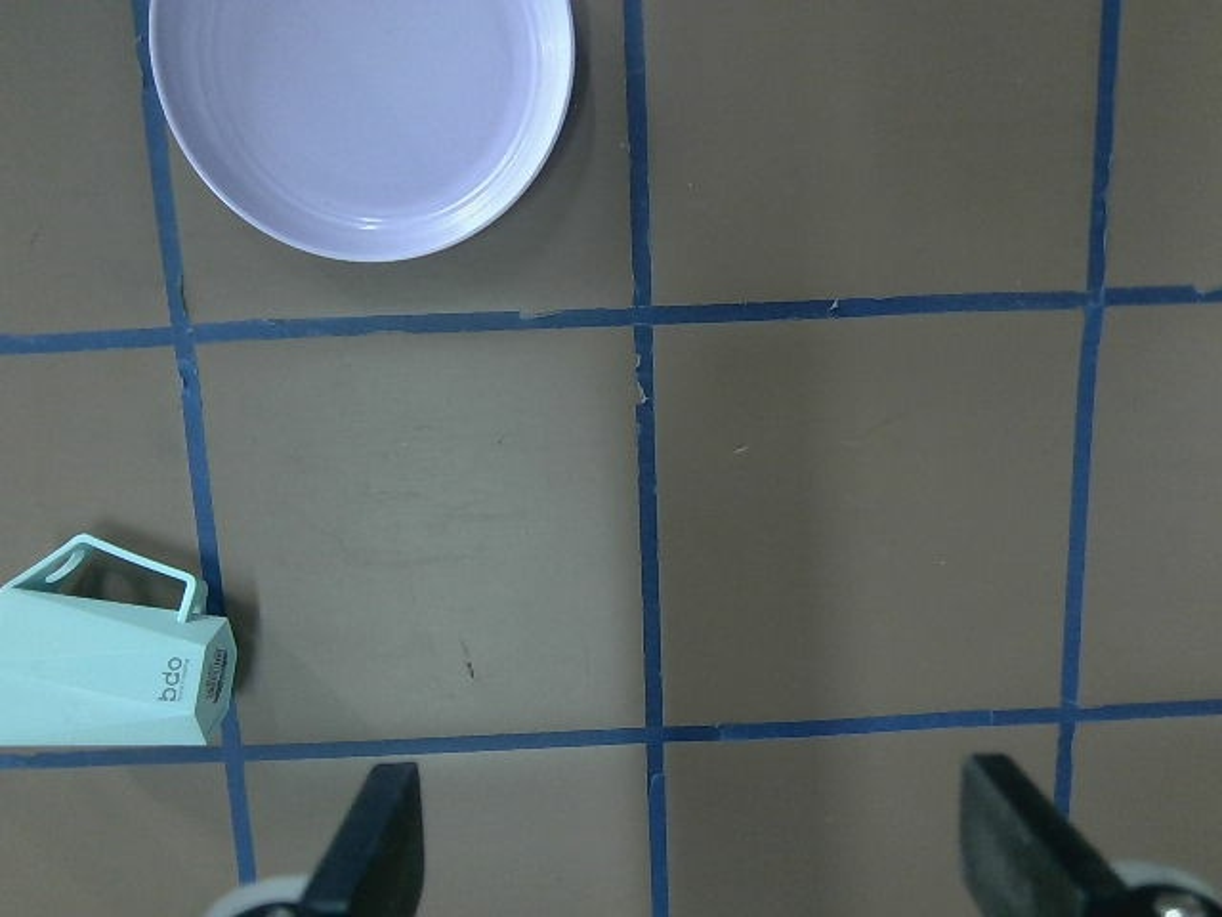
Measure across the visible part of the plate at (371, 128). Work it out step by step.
Physical size ≈ 18.6 cm
Edge pixels: (172, 130), (558, 130)
Apparent size = 558 − 172 = 386 px
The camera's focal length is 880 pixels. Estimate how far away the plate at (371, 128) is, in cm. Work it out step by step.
Distance = focal length × physical size ÷ apparent size = 880 × 18.6 ÷ 386 = 42.4 cm
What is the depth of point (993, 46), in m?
0.446
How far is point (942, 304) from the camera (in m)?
0.469
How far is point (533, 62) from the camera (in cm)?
43.8
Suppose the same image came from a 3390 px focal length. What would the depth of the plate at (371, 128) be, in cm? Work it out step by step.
Distance = focal length × physical size ÷ apparent size = 3390 × 18.6 ÷ 386 = 163.4 cm
